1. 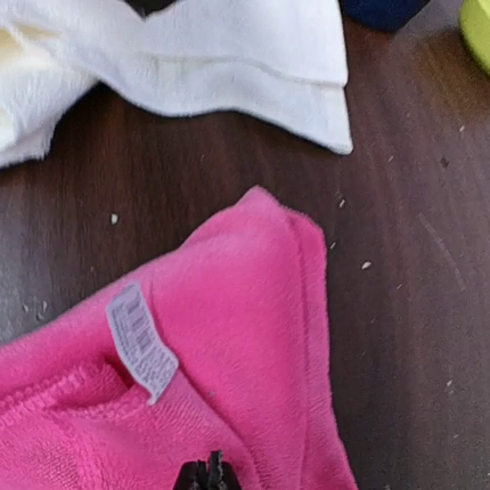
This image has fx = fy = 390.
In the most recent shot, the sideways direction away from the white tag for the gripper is right.
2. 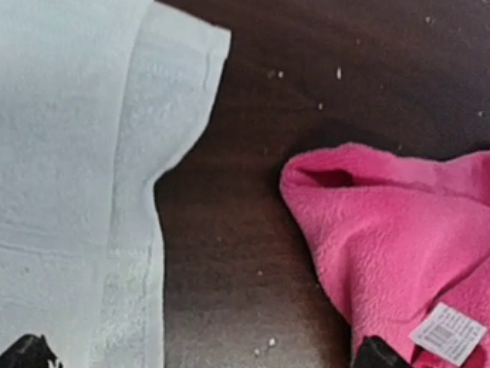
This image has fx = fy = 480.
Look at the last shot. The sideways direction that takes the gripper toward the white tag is right.
